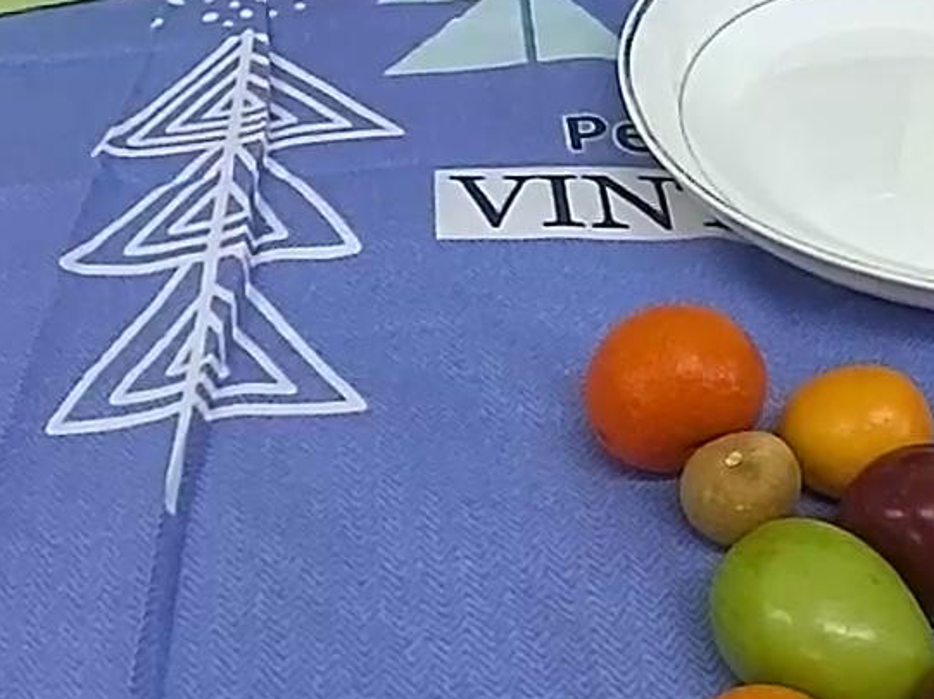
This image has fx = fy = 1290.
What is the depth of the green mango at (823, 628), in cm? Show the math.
True span ≈ 3.2 cm
Opposite edges: (796, 695), (860, 540)
Span in pixels = √((860 − 796)² + (695 − 540)²) = 168 px
Distance = focal length × true span / span in pixels = 1290 × 3.2 / 168 = 24.6 cm
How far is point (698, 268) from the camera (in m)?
0.342
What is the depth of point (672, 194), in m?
0.365
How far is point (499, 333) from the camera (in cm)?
32.1
